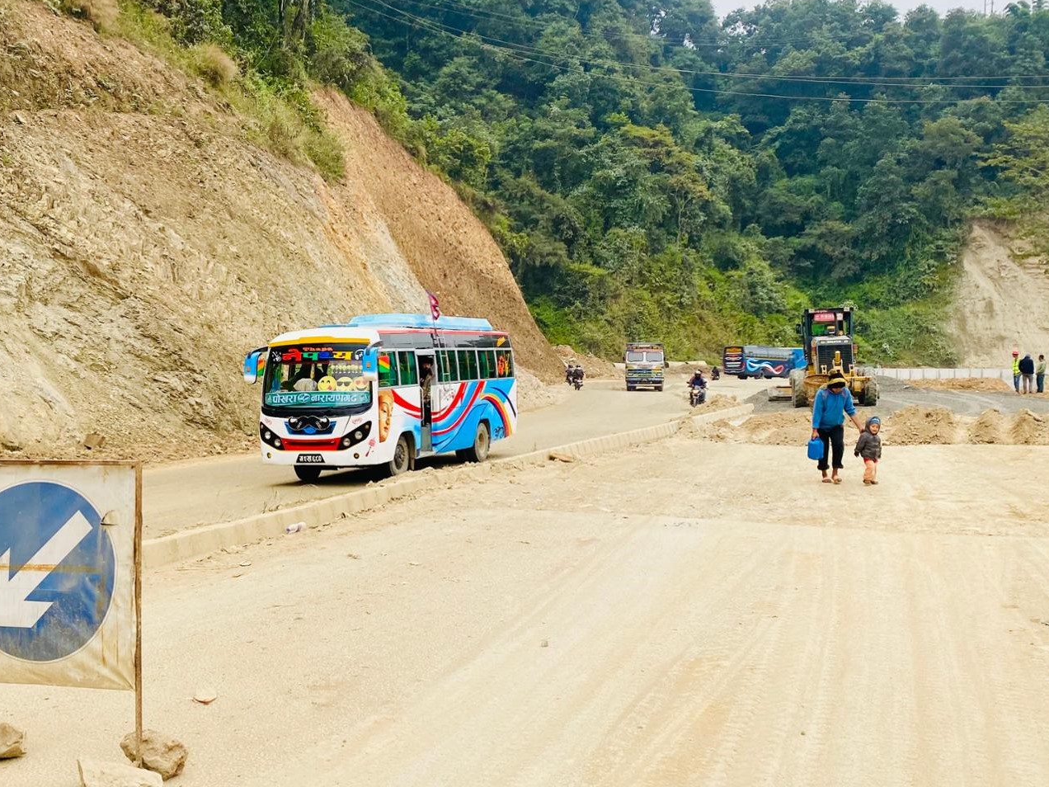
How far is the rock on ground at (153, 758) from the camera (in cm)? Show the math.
Edges: (122, 737), (184, 766)
True size ≈ 32.5 cm
Size in the image = √((184 − 122)² + (766 − 737)²) = 68 px
Focal length ≈ 1040 px
Distance from the camera = focal length × true size / size in the image = 1040 × 32.5 / 68 = 497.1 cm
